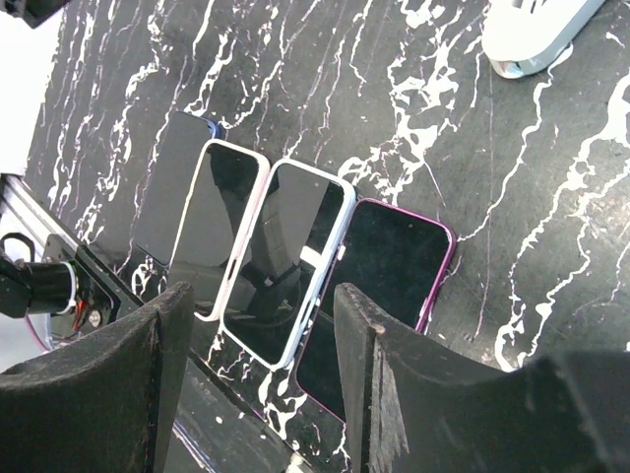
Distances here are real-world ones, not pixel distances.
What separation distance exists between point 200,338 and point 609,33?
1.175 feet

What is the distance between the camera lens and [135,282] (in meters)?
0.449

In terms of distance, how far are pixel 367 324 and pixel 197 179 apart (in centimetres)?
31.3

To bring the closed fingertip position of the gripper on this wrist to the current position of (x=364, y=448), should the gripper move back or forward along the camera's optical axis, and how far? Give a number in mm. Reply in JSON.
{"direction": "back", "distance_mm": 53}

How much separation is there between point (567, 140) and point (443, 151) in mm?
65

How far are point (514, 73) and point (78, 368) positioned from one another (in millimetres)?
260

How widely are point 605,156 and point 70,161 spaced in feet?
1.926

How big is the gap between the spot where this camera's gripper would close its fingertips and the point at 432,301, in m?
0.148

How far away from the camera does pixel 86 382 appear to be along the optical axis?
6.4cm

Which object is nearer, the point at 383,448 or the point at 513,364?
the point at 383,448

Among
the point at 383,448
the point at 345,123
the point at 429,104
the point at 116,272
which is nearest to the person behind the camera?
the point at 383,448

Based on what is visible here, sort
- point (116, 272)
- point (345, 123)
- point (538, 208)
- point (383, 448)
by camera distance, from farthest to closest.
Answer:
point (116, 272), point (345, 123), point (538, 208), point (383, 448)

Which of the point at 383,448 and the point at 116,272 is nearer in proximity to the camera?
the point at 383,448

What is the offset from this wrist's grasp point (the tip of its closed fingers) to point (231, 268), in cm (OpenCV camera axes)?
(-5.1, 0.7, 20.3)

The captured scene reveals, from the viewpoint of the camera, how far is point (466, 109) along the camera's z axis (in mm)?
265

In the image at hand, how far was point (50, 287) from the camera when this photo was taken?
0.474 meters

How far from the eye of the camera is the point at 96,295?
487 millimetres

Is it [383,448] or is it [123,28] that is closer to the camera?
[383,448]

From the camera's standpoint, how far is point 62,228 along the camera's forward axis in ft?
1.831

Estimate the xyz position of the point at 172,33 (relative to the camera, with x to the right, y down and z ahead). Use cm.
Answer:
(-15.1, -21.6, 44.3)

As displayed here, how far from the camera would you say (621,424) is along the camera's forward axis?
32 millimetres

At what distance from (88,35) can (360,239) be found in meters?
0.507

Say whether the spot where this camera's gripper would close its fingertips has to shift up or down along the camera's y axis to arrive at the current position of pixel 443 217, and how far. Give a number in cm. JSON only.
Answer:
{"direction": "up", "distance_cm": 3.1}

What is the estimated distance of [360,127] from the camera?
12.05 inches

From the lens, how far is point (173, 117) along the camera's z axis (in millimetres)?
423

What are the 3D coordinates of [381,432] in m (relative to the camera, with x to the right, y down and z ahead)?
(0.012, 0.037, 0.080)

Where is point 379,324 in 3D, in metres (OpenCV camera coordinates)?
(0.015, 0.021, 0.102)
